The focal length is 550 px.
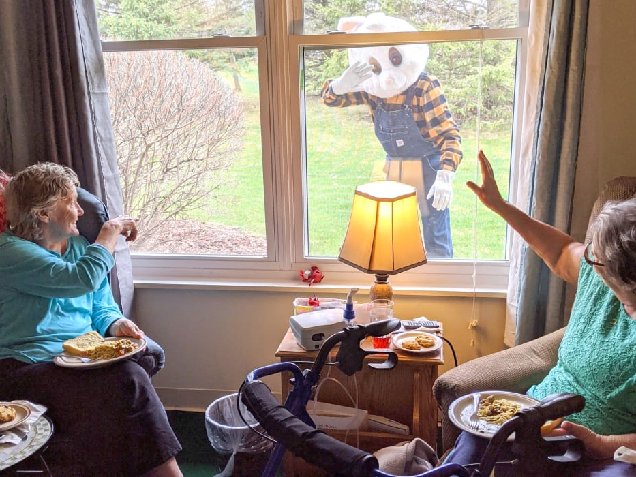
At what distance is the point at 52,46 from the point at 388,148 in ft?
4.57

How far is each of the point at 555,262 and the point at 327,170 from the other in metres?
1.00

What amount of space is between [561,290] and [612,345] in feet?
1.94

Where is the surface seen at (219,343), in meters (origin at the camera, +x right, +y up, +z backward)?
(-0.45, -0.48, -2.50)

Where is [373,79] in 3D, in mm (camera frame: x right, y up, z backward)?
(226, 652, -2255)

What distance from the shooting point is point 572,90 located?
1.90 m

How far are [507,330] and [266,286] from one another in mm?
1007

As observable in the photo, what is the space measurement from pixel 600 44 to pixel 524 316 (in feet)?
3.31

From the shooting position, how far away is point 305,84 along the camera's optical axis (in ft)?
7.59

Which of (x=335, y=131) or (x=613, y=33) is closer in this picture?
(x=613, y=33)

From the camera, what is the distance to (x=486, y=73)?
86.4 inches

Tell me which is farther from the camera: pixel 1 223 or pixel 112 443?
pixel 1 223

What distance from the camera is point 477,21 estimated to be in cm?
216

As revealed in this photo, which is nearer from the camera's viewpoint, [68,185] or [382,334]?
[382,334]

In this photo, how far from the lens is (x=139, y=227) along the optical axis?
100 inches

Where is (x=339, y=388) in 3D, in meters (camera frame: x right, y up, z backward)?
(0.08, -0.58, -2.14)

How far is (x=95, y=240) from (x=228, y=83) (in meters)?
0.86

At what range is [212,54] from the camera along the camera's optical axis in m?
2.33

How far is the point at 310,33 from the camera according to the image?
2260 mm

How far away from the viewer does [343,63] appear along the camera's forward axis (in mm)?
2268

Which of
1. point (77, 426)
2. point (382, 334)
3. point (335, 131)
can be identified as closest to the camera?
point (382, 334)

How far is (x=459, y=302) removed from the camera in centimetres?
228

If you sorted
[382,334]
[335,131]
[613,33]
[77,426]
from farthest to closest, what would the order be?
[335,131]
[613,33]
[77,426]
[382,334]
